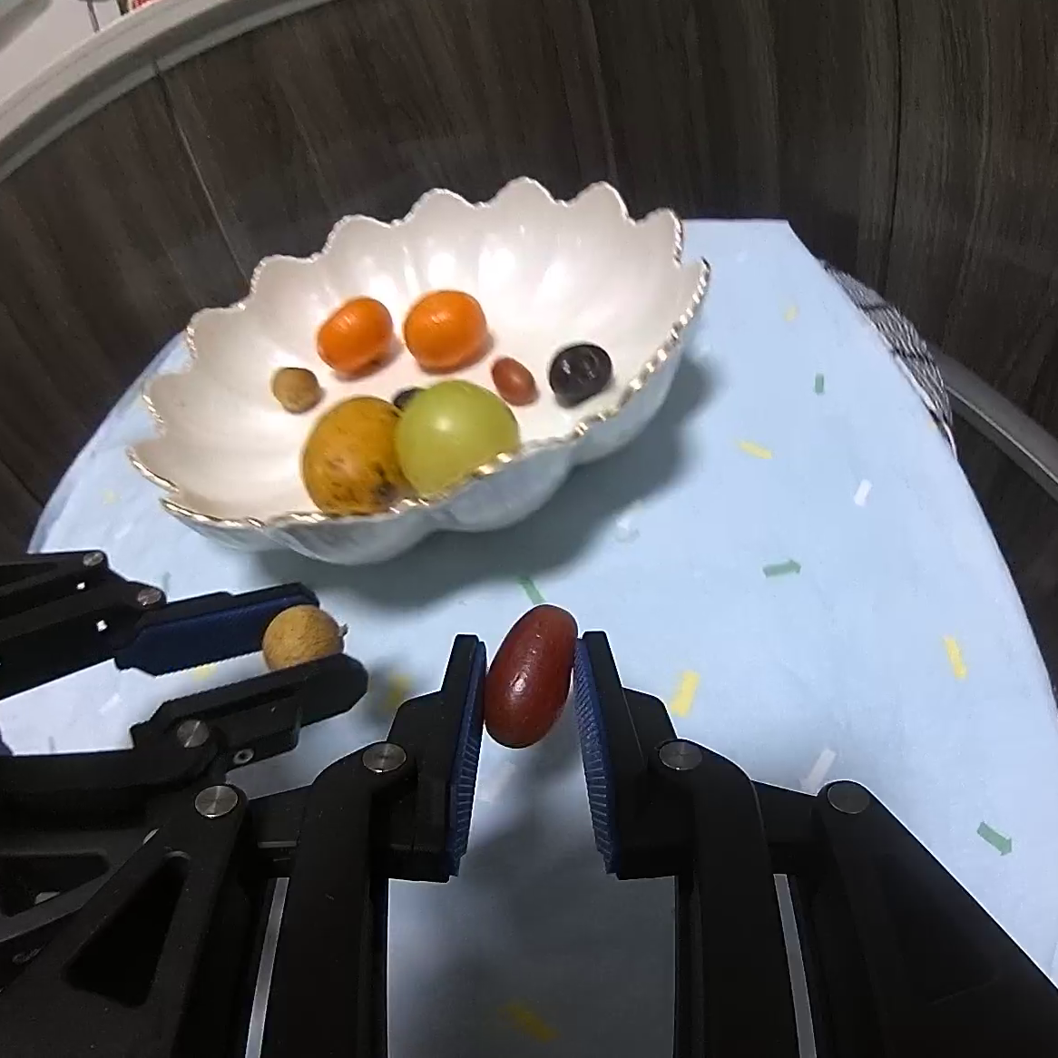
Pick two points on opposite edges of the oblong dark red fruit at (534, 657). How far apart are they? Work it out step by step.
Actual size: about 3.3 cm
Edges: (510, 746), (549, 605)
Size in the image = sqrt((549 - 510)^2 + (746 - 605)^2) = 146 px
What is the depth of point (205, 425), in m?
0.263
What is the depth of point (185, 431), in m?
0.246
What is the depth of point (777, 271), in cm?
30.7
